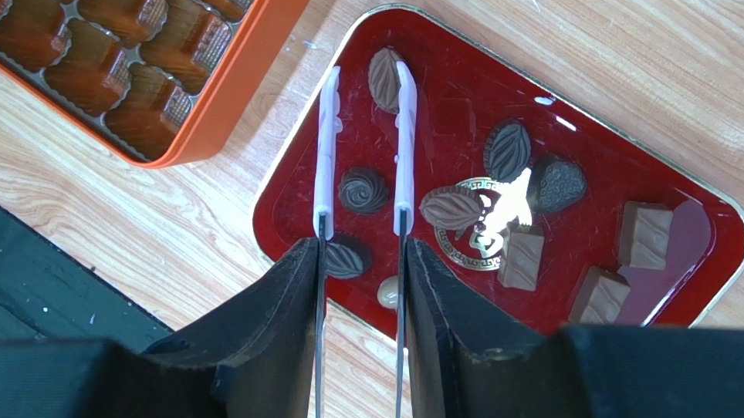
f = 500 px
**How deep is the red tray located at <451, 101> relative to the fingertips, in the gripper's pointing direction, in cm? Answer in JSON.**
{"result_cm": 13.8}

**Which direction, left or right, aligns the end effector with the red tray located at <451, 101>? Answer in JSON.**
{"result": "right"}

